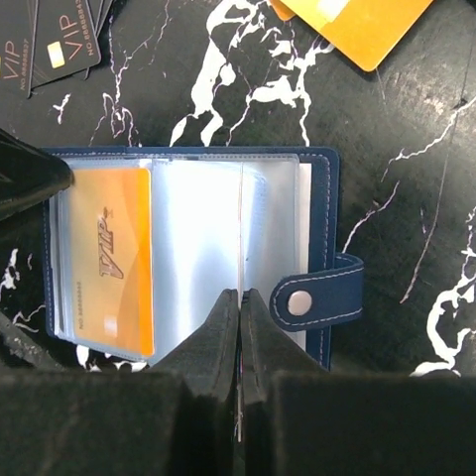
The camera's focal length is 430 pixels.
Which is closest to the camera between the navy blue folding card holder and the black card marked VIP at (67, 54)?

the navy blue folding card holder

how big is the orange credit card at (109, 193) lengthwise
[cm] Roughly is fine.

9 cm

